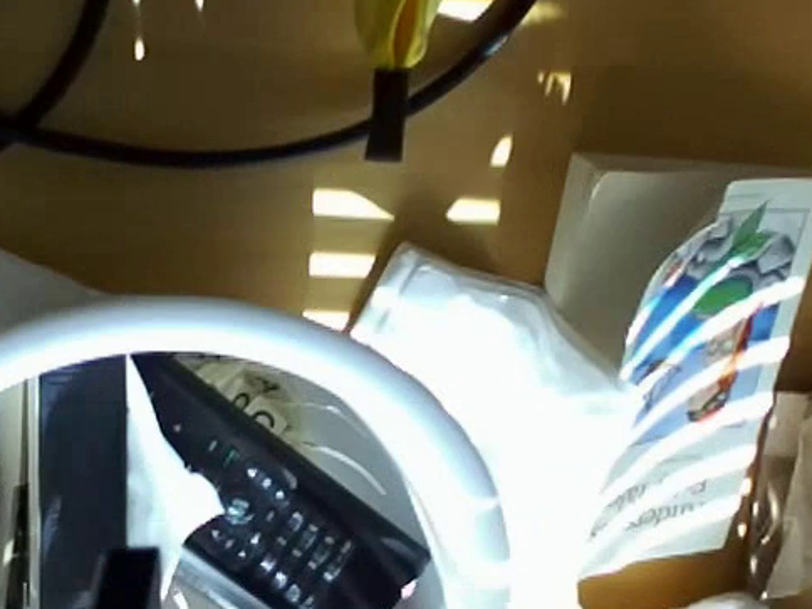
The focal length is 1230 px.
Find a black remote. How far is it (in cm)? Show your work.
Pixel: (316, 556)
Endpoints: (205, 560), (291, 447)
Apparent size = sqrt((291 - 205)^2 + (560 - 447)^2) = 142 px
Actual size: about 5.6 cm
Depth = focal length * actual size / apparent size = 1230 * 5.6 / 142 = 48.5 cm
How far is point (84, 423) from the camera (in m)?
0.457
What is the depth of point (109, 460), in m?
0.465
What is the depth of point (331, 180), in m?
0.534
